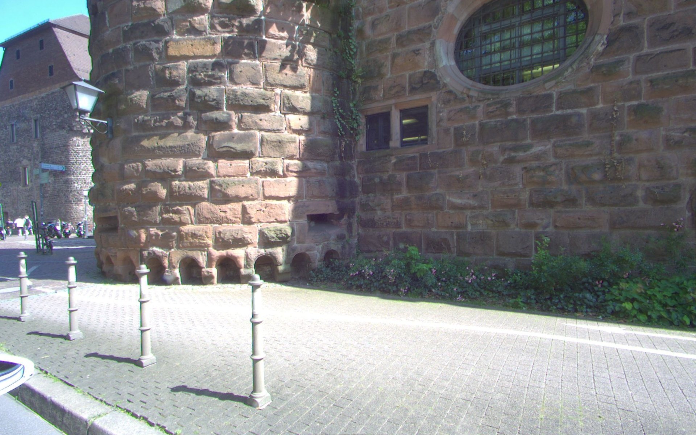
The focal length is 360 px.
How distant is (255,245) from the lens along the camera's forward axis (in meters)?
6.90

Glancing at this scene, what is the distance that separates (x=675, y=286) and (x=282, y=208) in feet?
20.3

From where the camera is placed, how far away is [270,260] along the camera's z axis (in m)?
7.39

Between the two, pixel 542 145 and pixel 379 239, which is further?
pixel 379 239

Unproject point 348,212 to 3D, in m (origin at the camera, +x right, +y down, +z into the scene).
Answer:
(0.01, -0.24, 7.93)

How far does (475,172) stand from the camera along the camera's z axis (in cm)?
676

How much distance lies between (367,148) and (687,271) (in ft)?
19.4

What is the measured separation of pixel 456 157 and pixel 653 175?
3024 mm

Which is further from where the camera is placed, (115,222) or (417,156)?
(115,222)

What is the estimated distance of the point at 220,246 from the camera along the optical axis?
22.2 ft

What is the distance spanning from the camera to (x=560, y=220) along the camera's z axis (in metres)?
6.06

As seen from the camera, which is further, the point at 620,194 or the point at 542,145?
the point at 542,145

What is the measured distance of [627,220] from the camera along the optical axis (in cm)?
563

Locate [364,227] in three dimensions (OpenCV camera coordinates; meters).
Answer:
(0.37, 0.08, 8.07)

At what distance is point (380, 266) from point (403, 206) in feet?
4.59

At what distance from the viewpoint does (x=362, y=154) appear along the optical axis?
8.00m

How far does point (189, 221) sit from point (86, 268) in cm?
482

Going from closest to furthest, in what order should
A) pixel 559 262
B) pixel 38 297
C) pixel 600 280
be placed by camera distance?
pixel 600 280
pixel 559 262
pixel 38 297

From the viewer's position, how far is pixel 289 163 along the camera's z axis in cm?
704

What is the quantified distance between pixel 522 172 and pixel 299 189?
419 cm

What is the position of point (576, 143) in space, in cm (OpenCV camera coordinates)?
(379, -130, 592)

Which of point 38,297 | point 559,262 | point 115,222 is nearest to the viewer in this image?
point 559,262

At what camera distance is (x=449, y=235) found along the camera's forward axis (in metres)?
7.08
